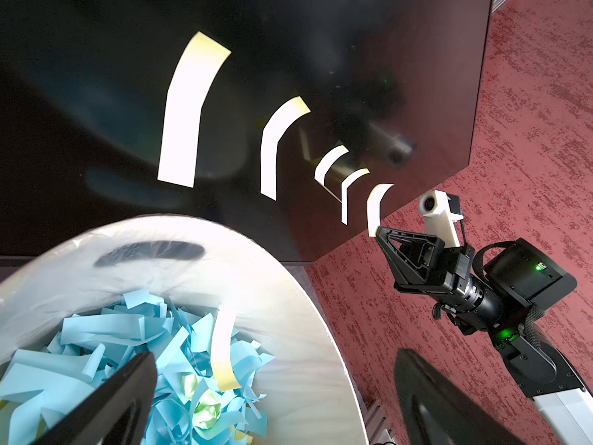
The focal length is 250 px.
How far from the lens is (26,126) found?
0.356 ft

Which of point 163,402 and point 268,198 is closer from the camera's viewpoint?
point 163,402

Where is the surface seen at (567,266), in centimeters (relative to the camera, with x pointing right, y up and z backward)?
(59.4, -9.1, -60.4)

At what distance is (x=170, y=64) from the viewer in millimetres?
117

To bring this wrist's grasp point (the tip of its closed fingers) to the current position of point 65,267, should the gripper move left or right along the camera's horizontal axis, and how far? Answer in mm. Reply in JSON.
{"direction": "left", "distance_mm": 118}

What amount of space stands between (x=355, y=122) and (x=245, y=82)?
0.364 ft

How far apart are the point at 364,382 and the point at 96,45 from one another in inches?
37.25

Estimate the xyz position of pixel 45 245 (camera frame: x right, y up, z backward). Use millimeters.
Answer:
(-191, -16, -173)

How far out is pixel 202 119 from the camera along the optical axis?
0.149m

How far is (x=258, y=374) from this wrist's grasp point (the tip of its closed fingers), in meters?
0.212

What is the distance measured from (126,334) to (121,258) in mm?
76

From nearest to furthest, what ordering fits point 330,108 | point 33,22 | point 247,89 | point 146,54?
point 33,22
point 146,54
point 247,89
point 330,108

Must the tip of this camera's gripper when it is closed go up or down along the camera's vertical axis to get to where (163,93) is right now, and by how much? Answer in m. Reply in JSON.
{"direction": "up", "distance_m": 0.114}

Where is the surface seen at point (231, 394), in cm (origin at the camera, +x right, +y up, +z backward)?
(-6.0, -14.5, -22.1)

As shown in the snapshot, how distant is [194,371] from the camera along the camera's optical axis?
0.201 m

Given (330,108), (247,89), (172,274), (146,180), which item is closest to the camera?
(247,89)

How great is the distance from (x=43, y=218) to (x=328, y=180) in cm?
24.7

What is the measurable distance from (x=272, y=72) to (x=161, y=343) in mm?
211

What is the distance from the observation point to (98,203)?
166mm

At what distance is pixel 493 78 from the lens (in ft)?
2.312

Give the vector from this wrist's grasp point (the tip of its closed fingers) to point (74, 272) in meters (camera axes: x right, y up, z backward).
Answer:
(-0.126, 0.022, -0.045)

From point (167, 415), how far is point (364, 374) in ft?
2.559

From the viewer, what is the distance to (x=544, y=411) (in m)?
0.324

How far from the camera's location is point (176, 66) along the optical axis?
0.119m

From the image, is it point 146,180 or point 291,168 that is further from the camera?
point 291,168

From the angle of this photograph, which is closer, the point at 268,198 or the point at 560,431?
the point at 268,198

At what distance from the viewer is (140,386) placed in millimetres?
81
